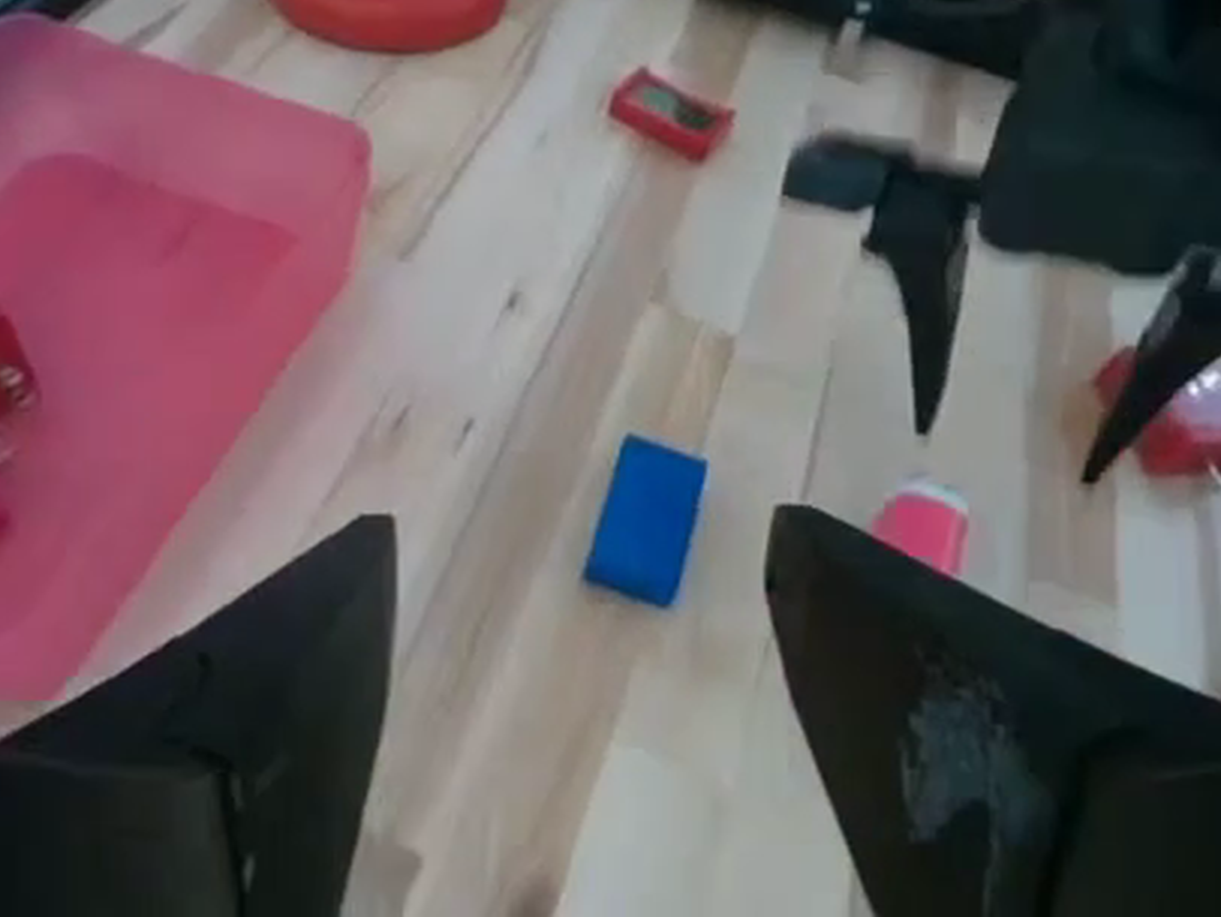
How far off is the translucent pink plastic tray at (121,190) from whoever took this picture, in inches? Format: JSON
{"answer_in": 18.6}
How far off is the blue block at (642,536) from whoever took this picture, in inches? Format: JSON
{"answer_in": 14.7}
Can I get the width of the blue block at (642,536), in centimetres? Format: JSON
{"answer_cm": 3.5}
